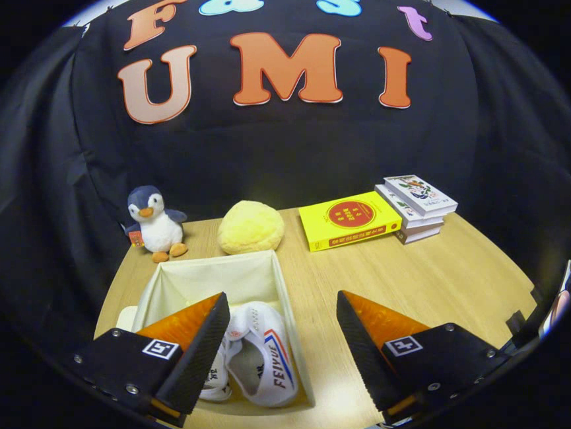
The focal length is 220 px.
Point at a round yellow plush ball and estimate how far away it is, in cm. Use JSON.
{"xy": [249, 233], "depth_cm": 48.6}
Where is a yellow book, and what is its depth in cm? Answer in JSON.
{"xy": [346, 220], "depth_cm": 56.6}
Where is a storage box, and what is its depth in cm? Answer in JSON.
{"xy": [243, 276], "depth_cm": 33.2}
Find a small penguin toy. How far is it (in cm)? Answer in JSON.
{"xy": [158, 220], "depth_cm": 51.7}
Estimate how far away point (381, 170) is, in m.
0.775
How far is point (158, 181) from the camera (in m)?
0.737
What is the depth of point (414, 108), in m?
0.654
